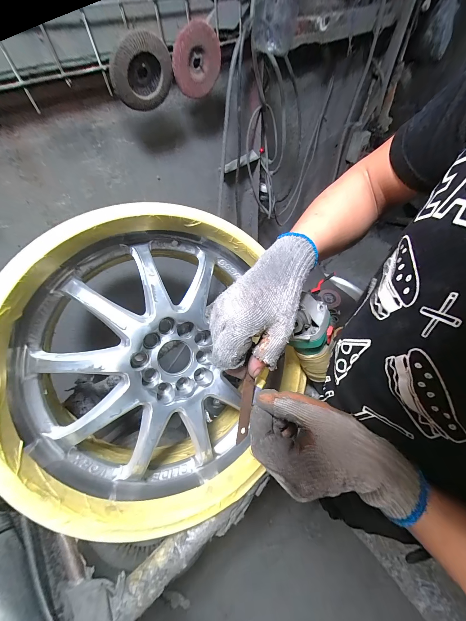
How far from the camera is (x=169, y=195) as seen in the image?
1.900 feet

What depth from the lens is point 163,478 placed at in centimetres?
40.5

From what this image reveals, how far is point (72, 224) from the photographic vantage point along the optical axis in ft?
1.013

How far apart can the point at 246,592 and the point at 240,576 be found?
1.70 inches

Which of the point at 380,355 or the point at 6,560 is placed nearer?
the point at 380,355

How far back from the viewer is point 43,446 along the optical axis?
13.18 inches

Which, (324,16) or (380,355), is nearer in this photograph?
(380,355)

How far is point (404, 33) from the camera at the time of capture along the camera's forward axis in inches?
26.87

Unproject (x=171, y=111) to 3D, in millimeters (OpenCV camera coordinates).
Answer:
(-116, -374, 433)

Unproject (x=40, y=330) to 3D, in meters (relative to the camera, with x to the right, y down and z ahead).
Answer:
(-0.297, 0.031, 0.356)

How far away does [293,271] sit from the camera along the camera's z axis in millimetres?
245

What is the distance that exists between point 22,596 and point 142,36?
783 mm

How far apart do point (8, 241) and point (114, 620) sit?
61.4 cm

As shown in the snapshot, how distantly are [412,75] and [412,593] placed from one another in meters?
2.264

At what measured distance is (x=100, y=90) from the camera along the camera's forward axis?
14.36 inches

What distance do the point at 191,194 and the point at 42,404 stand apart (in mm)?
549

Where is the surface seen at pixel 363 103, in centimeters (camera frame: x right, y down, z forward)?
(49.1, -78.1, 87.1)

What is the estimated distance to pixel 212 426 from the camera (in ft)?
1.712

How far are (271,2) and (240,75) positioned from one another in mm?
120

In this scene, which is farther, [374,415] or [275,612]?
[275,612]

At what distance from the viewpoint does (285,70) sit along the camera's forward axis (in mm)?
542

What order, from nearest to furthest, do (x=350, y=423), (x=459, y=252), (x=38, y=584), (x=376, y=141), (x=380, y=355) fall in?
(x=459, y=252) < (x=350, y=423) < (x=380, y=355) < (x=38, y=584) < (x=376, y=141)

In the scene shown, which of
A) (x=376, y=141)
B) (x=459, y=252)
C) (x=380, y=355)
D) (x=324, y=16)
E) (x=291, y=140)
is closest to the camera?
(x=459, y=252)
